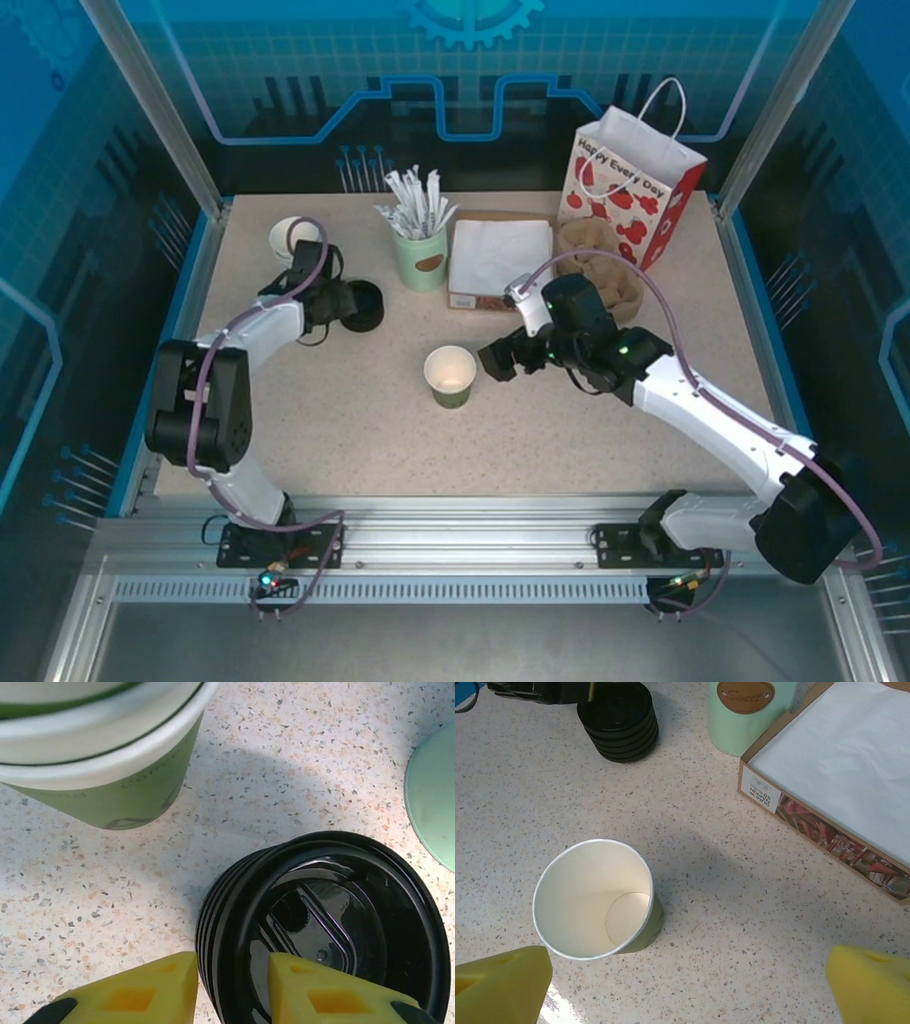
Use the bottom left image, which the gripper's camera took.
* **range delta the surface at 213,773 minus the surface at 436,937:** 6.1 cm.
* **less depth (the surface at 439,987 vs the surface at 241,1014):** The surface at 241,1014.
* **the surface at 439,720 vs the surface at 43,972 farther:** The surface at 439,720.
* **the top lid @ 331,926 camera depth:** 13.0 cm.
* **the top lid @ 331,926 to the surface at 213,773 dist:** 10.5 cm.
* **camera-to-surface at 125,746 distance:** 6.3 cm.
